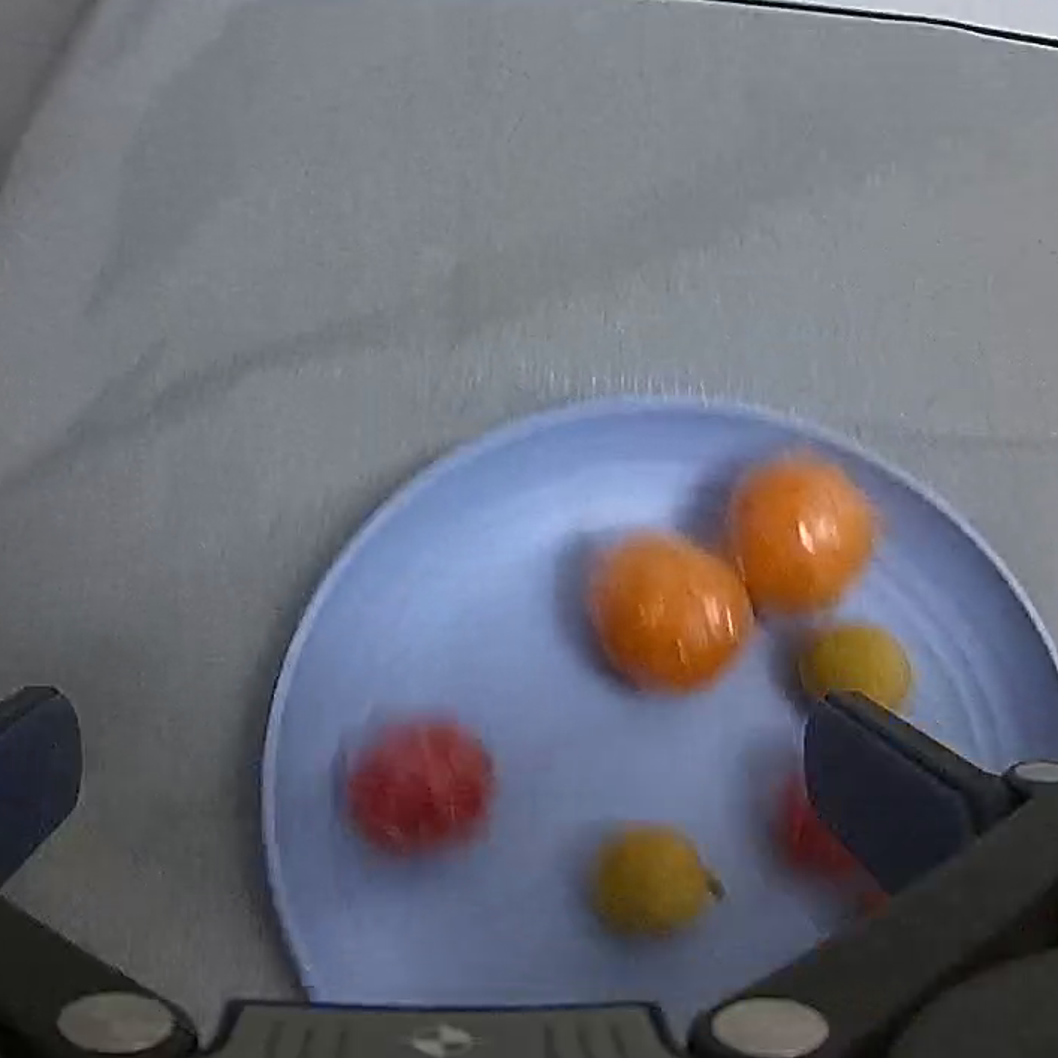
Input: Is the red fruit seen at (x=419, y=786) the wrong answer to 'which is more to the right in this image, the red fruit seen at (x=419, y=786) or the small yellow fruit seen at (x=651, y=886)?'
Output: Yes.
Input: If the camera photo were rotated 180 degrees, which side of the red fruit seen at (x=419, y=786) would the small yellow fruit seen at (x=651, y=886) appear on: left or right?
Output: Left.
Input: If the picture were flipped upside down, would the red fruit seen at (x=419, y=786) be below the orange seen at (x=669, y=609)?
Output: No.
